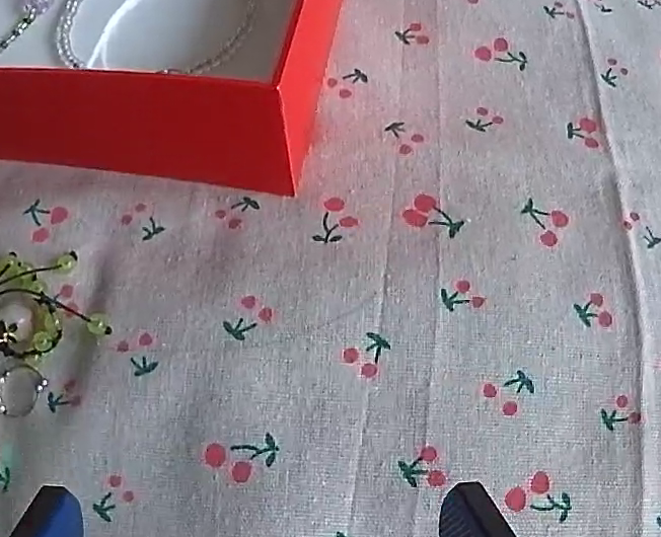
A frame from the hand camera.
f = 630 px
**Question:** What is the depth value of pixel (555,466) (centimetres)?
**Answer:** The camera is 15.4 centimetres from pixel (555,466).

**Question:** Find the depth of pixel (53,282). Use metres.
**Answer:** That's 0.178 metres.

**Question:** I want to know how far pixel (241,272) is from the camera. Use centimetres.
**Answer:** Estimated at 17.8 centimetres.

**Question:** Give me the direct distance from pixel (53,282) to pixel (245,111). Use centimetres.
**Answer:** Roughly 8.0 centimetres in a straight line.

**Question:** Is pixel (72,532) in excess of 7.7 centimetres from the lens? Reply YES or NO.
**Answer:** YES

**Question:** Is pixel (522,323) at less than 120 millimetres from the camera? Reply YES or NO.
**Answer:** NO

